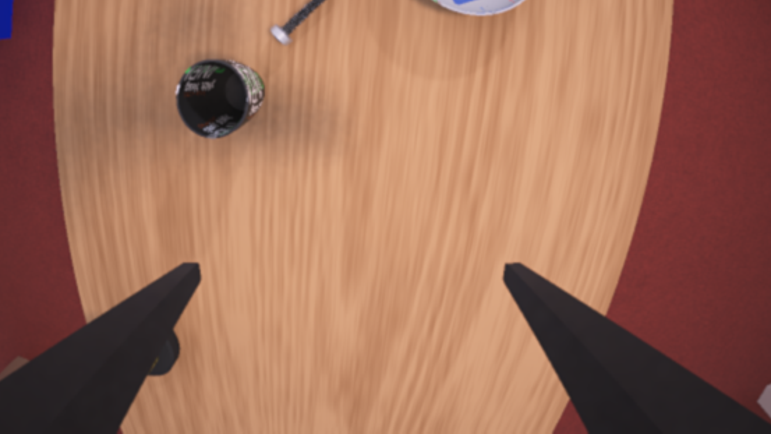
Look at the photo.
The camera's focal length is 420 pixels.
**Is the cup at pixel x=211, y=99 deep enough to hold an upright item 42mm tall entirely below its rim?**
Yes

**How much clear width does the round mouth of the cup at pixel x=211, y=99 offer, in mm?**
Roughly 49mm

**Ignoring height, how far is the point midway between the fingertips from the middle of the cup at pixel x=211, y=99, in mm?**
Roughly 111mm

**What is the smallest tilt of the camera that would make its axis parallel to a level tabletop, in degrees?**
Roughly 69°

